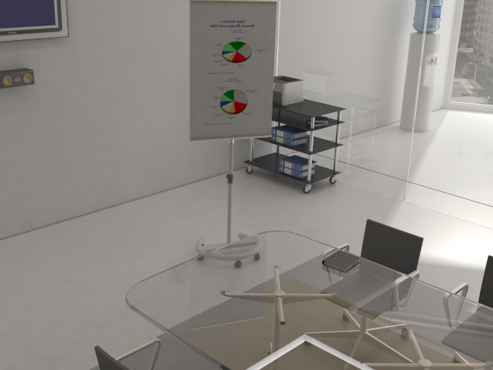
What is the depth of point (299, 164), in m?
7.263
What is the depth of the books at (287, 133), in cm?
728.9
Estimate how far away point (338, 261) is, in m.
3.979
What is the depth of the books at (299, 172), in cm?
732.6
